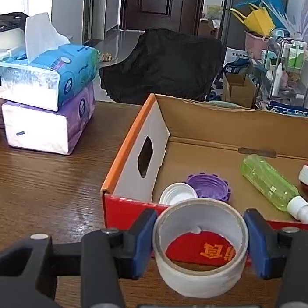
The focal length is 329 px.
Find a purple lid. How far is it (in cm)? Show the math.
Pixel: (208, 187)
Endpoints: (185, 181), (231, 190)
Size in the image = √((231 − 185)² + (190 − 181)²) = 47 px
Actual size ≈ 5.2 cm
Distance from the camera = focal length × actual size / size in the image = 329 × 5.2 / 47 = 36.4 cm
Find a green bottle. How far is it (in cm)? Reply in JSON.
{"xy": [269, 183], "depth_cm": 37.4}
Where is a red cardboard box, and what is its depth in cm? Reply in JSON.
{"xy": [133, 150], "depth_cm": 32.9}
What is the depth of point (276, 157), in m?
0.476
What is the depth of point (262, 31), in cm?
240.5
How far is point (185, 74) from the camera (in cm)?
164.8
